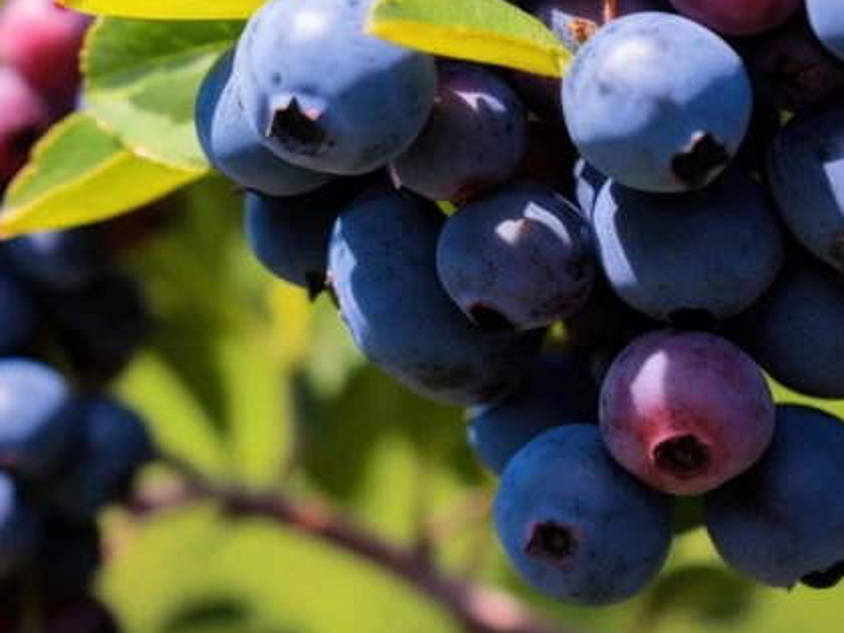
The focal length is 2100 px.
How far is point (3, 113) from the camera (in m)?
0.21
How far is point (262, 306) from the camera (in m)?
0.28
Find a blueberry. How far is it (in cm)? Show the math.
Pixel: (416, 304)
Edges: (344, 209), (489, 400)
Span in the image = sqrt((489 - 344)**2 + (400 - 209)**2) = 240 px
Physical span ~ 1.7 cm
Distance = focal length * physical span / span in the image = 2100 * 1.7 / 240 = 14.9 cm
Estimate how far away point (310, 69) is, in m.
0.14
